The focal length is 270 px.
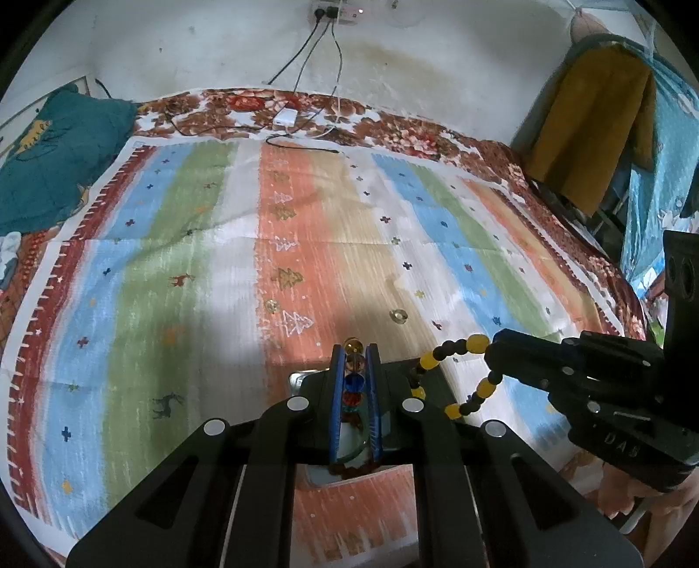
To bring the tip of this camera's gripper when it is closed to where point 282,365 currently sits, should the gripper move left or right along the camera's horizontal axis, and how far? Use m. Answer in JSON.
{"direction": "left", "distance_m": 0.073}

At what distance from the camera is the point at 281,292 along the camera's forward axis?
325mm

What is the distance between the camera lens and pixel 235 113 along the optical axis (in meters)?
0.667

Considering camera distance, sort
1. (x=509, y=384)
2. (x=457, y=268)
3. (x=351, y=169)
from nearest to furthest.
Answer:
(x=509, y=384) < (x=457, y=268) < (x=351, y=169)

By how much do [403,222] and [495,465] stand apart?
1.597 feet

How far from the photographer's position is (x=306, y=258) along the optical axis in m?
0.374

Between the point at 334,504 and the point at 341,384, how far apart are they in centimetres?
17.6

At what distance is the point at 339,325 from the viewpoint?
31.6cm

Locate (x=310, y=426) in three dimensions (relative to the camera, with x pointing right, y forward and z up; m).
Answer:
(-0.013, 0.073, -0.041)

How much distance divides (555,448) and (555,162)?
127.2 cm

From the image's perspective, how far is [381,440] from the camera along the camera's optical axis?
0.067m

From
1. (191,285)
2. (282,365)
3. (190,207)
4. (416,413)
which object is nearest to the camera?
(416,413)

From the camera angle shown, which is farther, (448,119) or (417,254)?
(448,119)

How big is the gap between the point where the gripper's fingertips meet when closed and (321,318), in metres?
0.189

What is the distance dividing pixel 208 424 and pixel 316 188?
50.9 centimetres

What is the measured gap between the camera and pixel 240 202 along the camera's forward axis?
41.7 cm

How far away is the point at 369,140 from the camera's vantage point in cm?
78.5

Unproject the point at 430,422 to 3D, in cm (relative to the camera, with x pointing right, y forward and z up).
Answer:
(2.2, 6.9, -3.9)

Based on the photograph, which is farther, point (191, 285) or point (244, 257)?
point (244, 257)

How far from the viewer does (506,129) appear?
1071 mm

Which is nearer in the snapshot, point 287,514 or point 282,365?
point 287,514

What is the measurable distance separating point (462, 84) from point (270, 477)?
1.354 m

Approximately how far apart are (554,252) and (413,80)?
0.859 meters

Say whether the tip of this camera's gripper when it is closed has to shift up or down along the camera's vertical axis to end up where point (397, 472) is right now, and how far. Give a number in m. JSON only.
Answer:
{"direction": "down", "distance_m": 0.141}

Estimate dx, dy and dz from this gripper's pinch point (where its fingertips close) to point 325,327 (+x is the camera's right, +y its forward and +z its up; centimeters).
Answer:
(-3.3, 17.9, -1.0)

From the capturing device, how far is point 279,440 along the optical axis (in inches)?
2.43

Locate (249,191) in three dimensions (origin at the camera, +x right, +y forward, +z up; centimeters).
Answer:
(-19.3, 44.5, 17.9)
